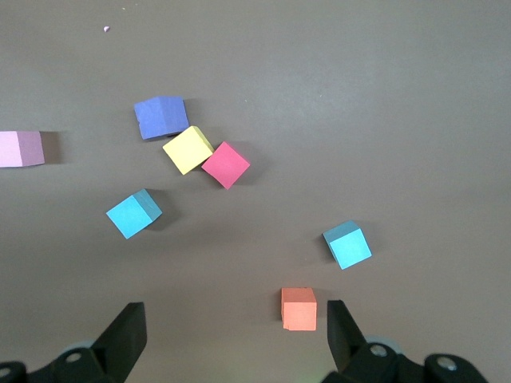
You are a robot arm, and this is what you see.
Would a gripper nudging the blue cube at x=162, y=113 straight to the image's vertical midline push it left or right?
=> Right.
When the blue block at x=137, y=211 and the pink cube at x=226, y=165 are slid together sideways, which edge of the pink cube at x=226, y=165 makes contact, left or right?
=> Left.
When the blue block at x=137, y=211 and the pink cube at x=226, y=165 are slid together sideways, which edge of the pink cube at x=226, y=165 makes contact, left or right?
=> Left.
